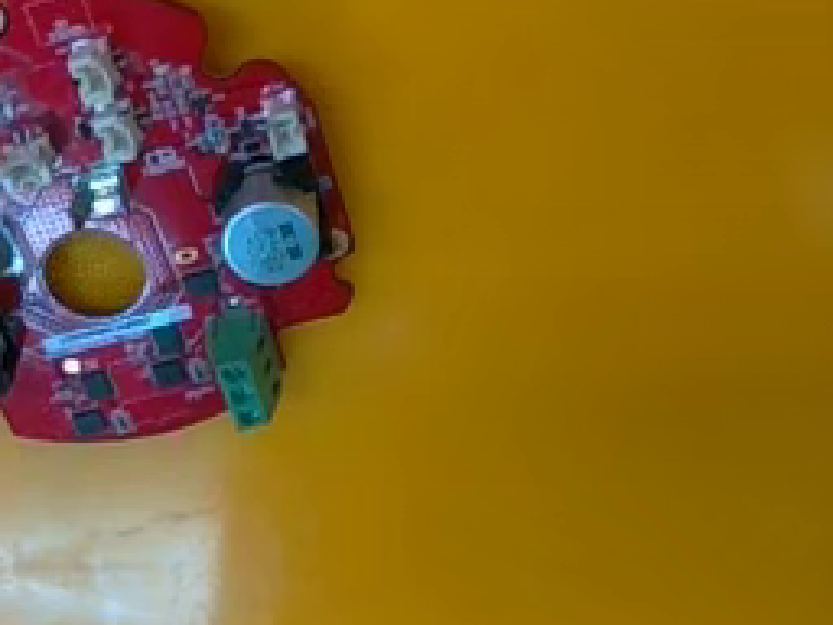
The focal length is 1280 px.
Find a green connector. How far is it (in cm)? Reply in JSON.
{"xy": [245, 353], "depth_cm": 22.3}
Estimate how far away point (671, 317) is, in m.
0.238
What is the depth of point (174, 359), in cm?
23.4
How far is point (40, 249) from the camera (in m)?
0.222
